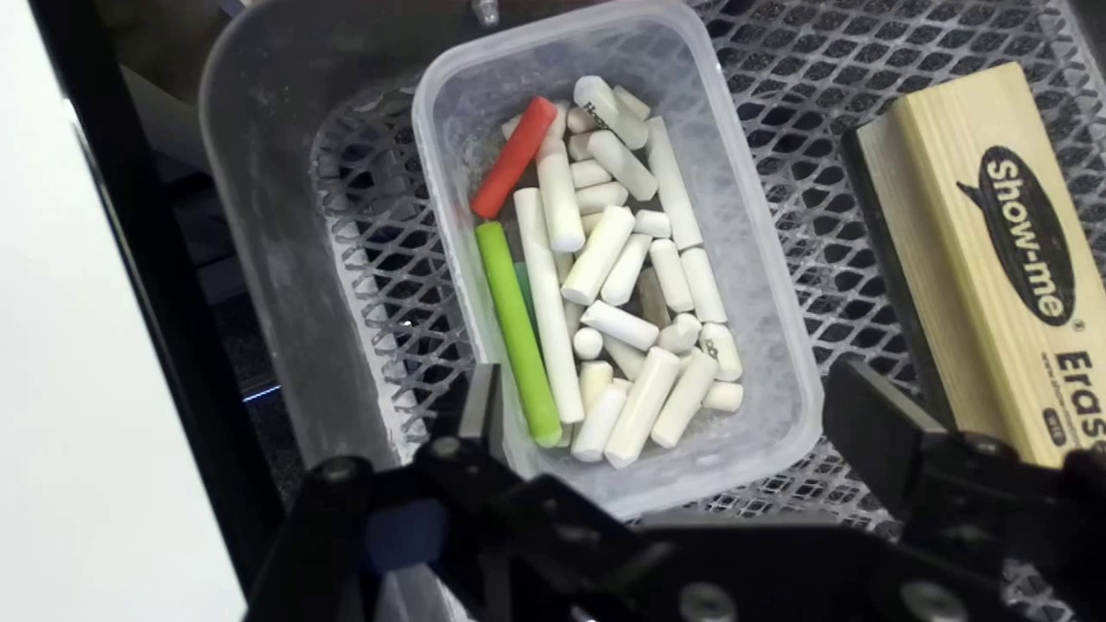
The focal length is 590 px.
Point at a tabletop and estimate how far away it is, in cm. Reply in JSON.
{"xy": [79, 363], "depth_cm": 13.0}
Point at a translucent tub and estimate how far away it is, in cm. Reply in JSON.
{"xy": [768, 371], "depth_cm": 18.6}
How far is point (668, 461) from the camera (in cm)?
18.6
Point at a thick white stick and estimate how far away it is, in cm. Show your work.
Location: (641, 407)
Edge pixels: (615, 465), (668, 351)
Apparent span = √((668 − 615)² + (465 − 351)²) = 126 px
Physical span ≈ 4.1 cm
Distance = focal length × physical span / apparent span = 590 × 4.1 / 126 = 19.2 cm
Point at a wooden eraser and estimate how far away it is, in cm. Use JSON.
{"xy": [976, 277], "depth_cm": 17.6}
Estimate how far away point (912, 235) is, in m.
0.196
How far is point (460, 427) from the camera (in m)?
0.122
